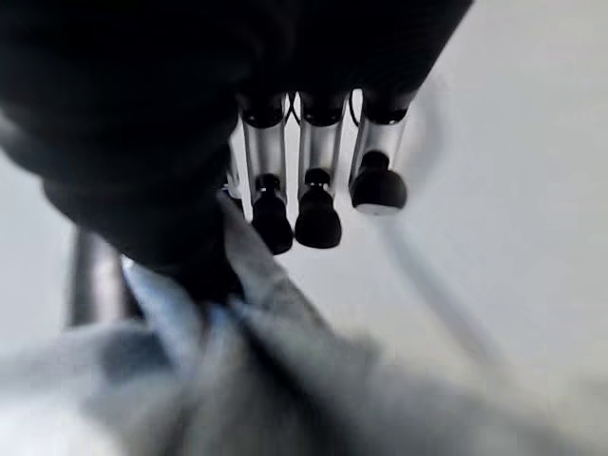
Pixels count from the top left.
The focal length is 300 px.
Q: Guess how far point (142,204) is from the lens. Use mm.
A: Around 79 mm.
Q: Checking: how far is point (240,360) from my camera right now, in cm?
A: Around 10.2 cm.
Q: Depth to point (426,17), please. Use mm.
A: Around 65 mm.
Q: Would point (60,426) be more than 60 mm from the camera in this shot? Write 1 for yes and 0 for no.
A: 1
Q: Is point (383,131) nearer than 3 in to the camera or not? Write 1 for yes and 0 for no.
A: 0
